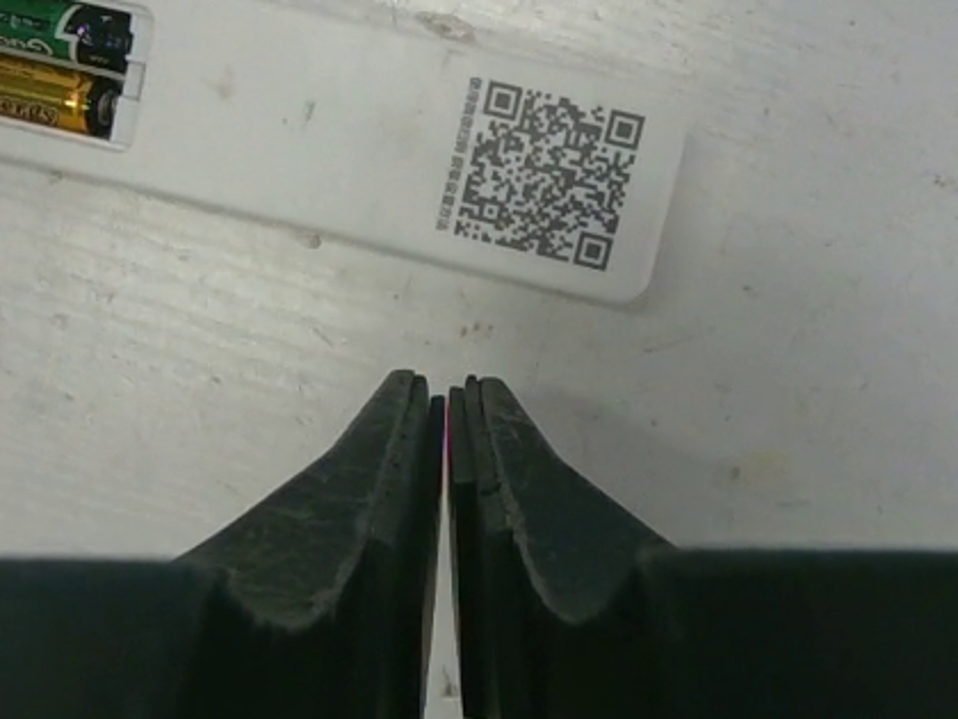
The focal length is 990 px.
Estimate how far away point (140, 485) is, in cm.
19.3
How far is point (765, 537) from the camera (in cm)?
18.3
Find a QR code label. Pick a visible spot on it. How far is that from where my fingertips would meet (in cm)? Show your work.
Where the fingertips would meet: pixel (442, 392), depth ≈ 14.9 cm
QR code label: pixel (546, 147), depth ≈ 15.7 cm
Ahead = object depth − fingertip depth = 15.7 − 14.9 = 0.8 cm
Right of the fingertips ≈ 1.6 cm
Down from the fingertips ≈ -3.8 cm
Total distance = √(ahead² + right² + down²) = √(0.8² + 1.6² + (-3.8)²) = 4.2 cm
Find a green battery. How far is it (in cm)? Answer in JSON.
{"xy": [62, 30], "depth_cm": 16.3}
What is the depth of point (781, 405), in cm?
18.0
